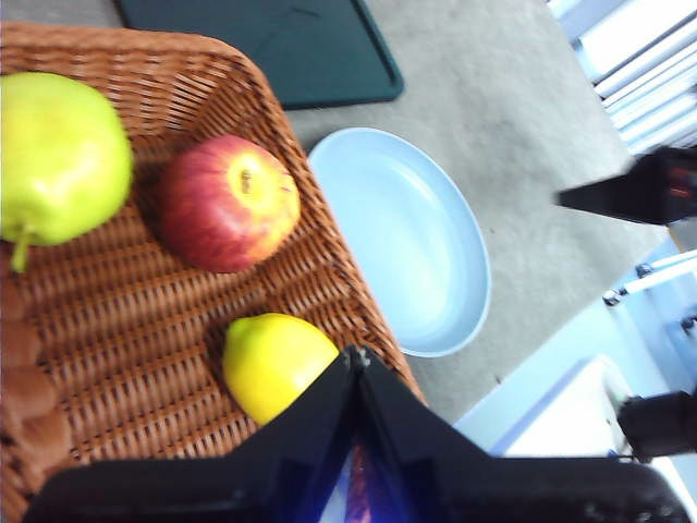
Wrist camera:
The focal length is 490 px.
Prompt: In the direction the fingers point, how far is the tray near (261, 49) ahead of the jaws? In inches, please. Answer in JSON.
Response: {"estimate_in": 13.1}

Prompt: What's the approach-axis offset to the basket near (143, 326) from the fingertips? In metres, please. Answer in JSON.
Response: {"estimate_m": 0.125}

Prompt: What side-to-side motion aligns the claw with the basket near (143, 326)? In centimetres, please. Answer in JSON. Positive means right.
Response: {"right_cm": -11.5}

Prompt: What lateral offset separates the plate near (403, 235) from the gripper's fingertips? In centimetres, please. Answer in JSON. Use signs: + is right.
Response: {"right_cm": 4.2}

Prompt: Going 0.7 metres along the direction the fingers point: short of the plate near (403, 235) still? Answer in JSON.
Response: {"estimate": false}

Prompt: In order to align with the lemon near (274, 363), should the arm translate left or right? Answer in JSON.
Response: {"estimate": "left"}

